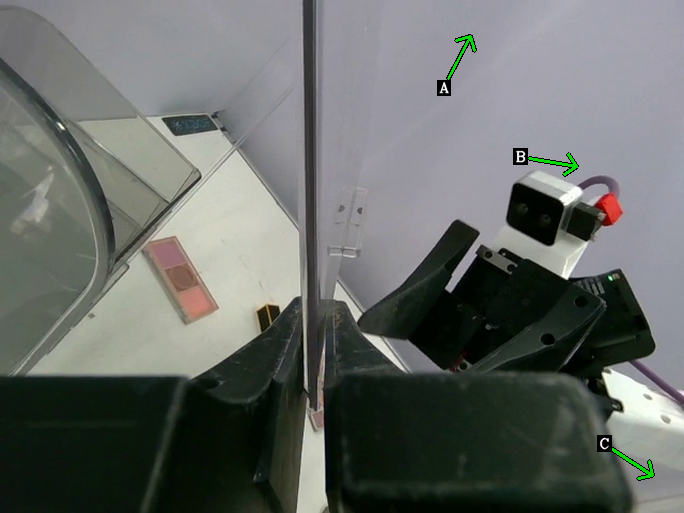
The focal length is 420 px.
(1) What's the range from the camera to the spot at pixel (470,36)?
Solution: ~59.7 cm.
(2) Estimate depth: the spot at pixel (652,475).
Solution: ~64.5 cm.
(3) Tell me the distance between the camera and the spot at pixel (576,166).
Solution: ~60.4 cm.
